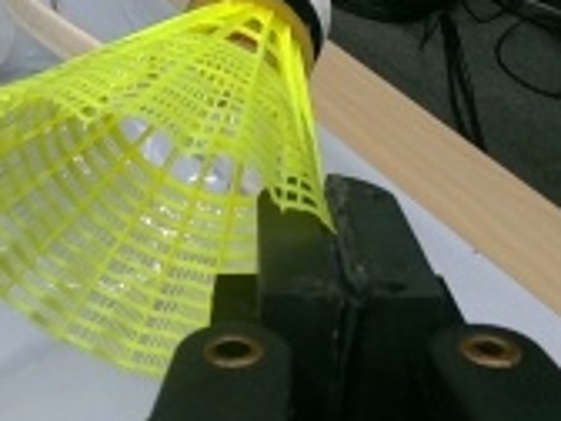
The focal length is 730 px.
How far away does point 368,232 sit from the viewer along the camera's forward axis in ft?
0.302

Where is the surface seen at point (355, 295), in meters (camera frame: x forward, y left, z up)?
(0.080, -0.008, -0.009)

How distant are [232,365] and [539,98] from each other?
5.387 feet

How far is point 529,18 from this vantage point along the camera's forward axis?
1.787m

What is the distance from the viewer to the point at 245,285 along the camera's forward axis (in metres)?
0.090

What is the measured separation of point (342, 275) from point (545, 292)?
0.391 m

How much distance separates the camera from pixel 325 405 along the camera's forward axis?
0.262 ft

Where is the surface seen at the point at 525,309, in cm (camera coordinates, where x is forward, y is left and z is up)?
(40.7, -13.6, -5.4)

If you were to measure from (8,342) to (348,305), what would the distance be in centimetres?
30.7

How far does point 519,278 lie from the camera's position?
445 mm

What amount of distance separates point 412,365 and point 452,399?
1.2 cm

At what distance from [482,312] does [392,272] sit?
0.336m

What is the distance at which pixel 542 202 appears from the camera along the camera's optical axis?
49.3cm

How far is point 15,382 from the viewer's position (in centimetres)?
33.6

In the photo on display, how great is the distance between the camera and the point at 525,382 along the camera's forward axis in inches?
2.67

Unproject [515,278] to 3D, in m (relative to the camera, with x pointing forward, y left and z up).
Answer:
(0.444, -0.142, -0.041)

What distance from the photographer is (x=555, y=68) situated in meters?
1.663
